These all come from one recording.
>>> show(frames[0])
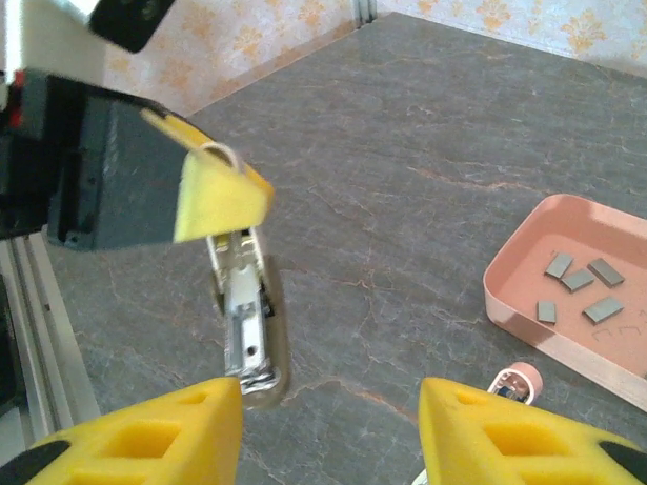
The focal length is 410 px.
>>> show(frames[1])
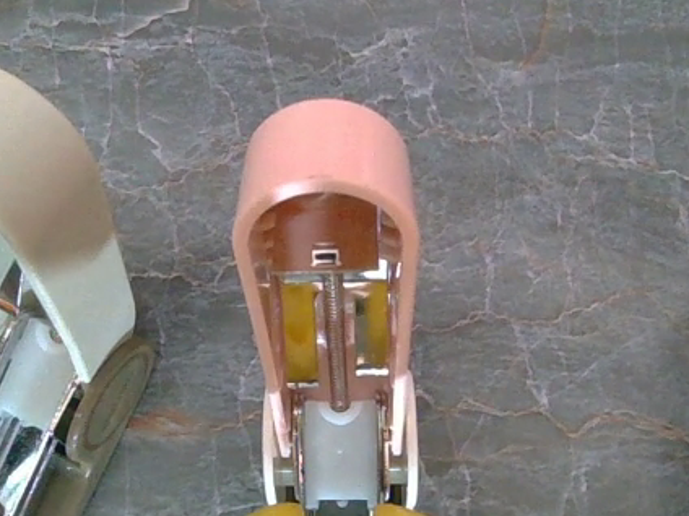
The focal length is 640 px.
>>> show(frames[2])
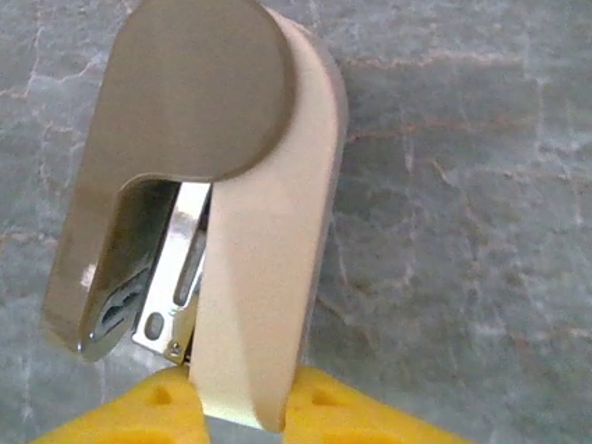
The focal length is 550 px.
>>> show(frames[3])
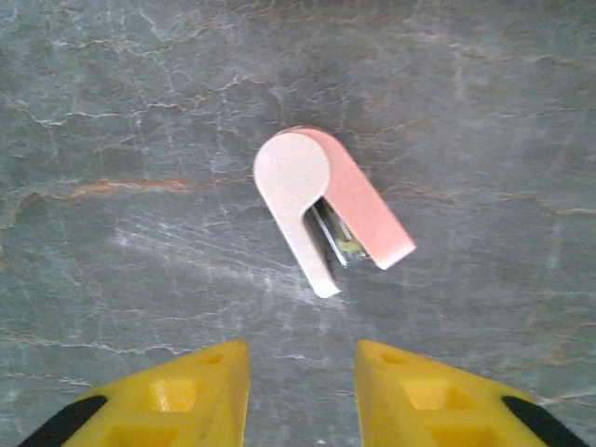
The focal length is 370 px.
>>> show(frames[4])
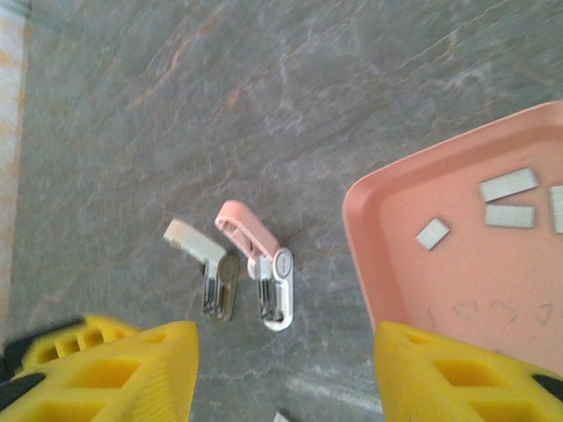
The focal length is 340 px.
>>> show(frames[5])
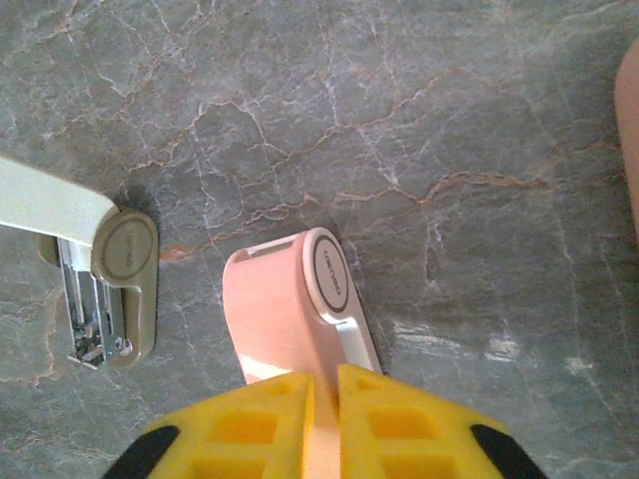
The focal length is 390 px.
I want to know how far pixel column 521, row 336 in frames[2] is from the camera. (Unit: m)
Around 0.108 metres

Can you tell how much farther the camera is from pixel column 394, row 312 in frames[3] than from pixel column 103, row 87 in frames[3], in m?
Around 0.024 metres

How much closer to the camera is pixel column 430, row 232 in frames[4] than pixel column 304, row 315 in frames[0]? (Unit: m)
0.150 metres

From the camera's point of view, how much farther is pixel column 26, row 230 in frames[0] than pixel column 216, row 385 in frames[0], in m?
Around 0.079 metres

